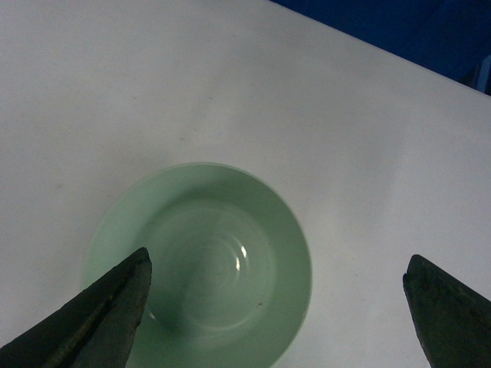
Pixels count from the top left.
**With depth held fixed, what translation aligns the gripper with the green bowl?**
2.5 cm to the left; 9.2 cm down

**How far past the fingertips, in the pointing direction, is the green bowl?**
6.5 cm

